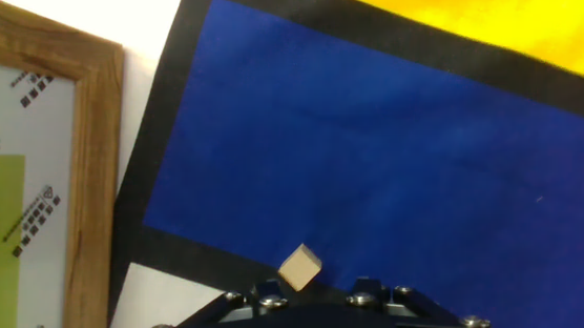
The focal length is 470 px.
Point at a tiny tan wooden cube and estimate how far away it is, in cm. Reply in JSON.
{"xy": [303, 265], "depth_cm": 30.1}
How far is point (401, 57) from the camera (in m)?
0.317
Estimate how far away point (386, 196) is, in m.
0.319
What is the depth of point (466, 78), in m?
0.317
